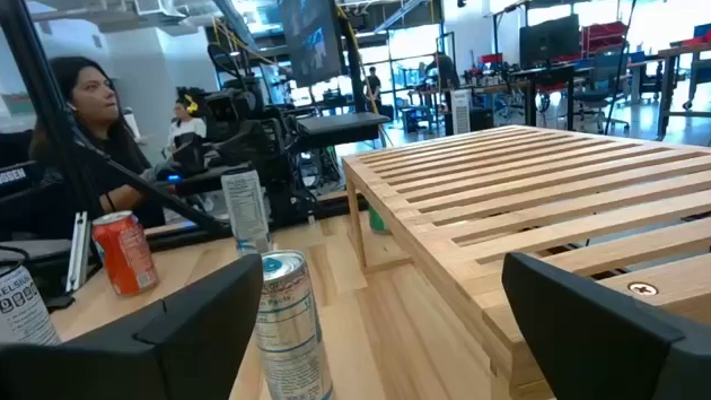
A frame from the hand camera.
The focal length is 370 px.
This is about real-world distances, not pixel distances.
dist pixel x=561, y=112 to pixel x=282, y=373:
188 inches
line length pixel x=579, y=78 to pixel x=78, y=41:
221 inches
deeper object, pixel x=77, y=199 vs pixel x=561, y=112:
pixel x=561, y=112
